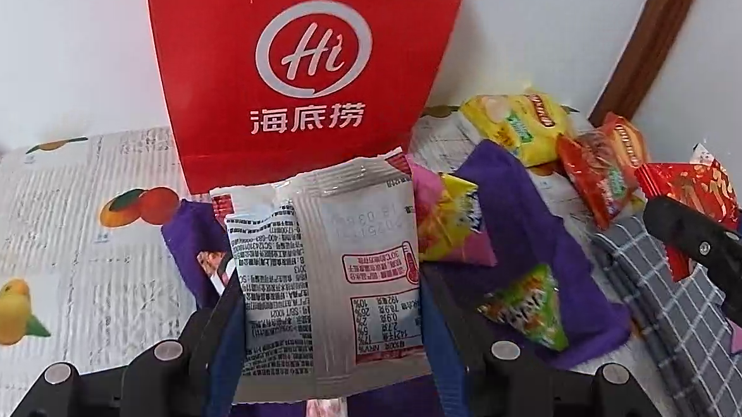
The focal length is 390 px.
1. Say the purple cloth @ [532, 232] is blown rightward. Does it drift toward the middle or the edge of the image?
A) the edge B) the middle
A) the edge
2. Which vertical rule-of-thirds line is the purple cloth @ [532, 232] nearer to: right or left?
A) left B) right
B) right
